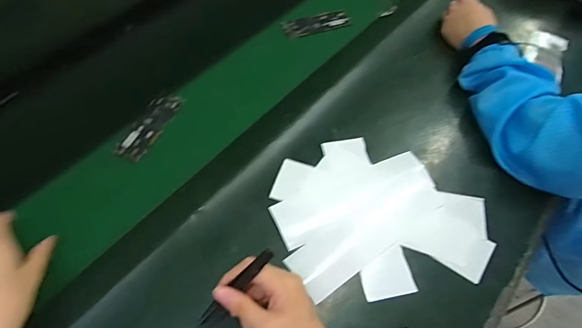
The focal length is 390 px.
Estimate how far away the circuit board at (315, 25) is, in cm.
69.4
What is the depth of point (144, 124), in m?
0.551
